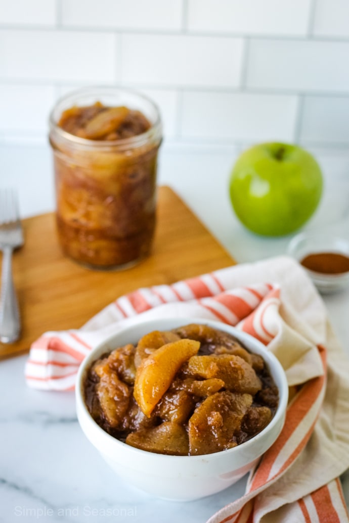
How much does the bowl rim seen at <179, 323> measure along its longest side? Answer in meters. 0.125 meters
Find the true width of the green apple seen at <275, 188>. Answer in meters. 0.079 meters
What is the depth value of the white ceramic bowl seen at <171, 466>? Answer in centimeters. 52.8 centimeters
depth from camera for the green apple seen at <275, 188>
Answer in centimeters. 79.3 centimeters
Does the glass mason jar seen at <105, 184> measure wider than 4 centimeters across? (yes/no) yes
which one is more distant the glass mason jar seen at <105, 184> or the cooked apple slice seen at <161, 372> the glass mason jar
